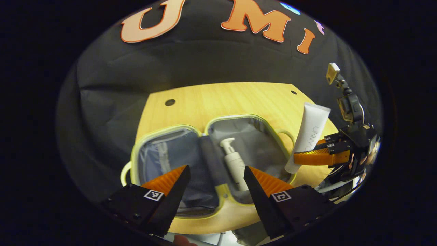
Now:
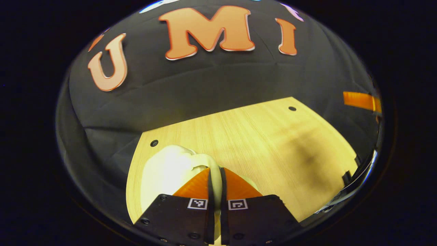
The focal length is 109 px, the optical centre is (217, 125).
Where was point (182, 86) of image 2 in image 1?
[221, 51]
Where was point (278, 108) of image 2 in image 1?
[283, 89]
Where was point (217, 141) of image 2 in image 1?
[242, 105]
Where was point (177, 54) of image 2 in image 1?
[230, 26]
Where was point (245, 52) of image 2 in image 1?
[276, 42]
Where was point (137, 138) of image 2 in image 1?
[142, 100]
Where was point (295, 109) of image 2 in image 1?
[295, 93]
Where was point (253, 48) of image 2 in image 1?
[282, 41]
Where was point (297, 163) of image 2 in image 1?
hidden
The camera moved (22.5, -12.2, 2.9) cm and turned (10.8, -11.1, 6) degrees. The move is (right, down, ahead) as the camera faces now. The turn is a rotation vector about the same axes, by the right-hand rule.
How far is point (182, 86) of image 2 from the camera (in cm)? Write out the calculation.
Same point in image 1: (221, 51)
Lens distortion: too large to triangulate
Depth by eye ≈ 44.5 cm
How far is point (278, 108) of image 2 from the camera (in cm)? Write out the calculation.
Same point in image 1: (283, 89)
Lens distortion: too large to triangulate
Depth by eye ≈ 62.8 cm
